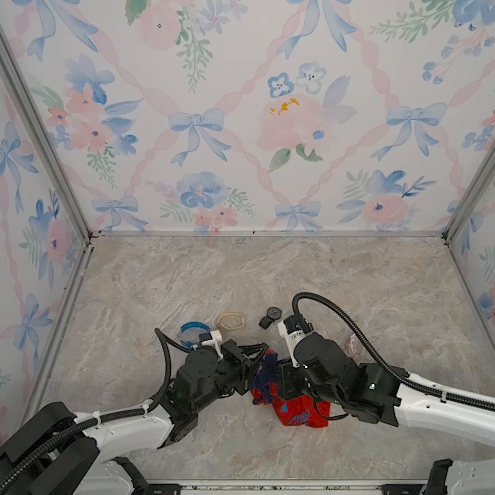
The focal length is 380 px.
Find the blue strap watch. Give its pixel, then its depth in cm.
(190, 334), 100.7 cm
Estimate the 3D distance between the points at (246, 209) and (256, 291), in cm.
28.5
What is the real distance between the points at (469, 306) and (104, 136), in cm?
110.0
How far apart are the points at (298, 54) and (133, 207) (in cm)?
64.5
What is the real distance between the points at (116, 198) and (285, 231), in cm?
54.4
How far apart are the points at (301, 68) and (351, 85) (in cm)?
12.8
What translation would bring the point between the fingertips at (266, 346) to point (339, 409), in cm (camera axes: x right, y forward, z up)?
17.3, 6.5, -15.8
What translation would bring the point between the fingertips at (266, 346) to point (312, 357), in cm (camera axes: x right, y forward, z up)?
5.7, -23.8, 2.8
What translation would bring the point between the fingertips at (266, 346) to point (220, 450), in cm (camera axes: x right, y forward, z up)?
-10.0, 1.1, -22.7
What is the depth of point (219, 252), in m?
1.188
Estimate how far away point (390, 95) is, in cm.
93.5
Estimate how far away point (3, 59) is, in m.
0.824
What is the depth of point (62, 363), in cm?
95.4
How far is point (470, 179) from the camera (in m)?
1.108
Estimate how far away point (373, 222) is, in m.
1.248
